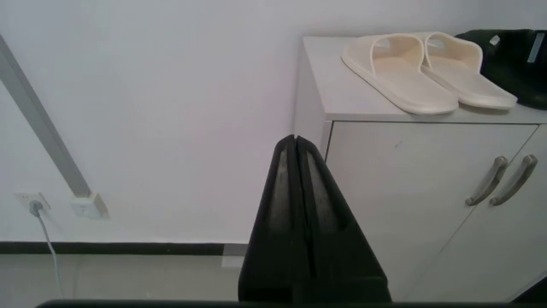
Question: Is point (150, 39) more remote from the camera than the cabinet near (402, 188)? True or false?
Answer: True

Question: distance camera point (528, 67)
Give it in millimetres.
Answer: 319

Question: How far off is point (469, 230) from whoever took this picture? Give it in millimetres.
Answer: 394

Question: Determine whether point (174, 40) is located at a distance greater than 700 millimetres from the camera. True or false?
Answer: False

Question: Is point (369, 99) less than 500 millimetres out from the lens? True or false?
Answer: True

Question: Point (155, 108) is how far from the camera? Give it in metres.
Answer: 0.514

